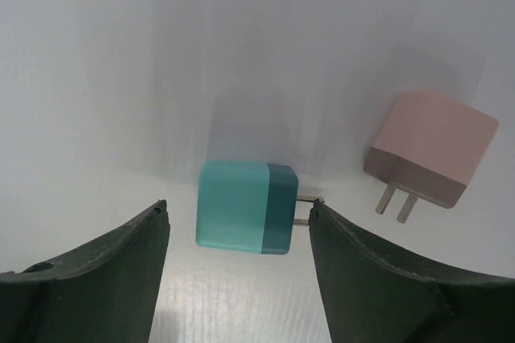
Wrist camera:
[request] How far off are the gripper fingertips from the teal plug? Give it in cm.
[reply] About 1.2 centimetres
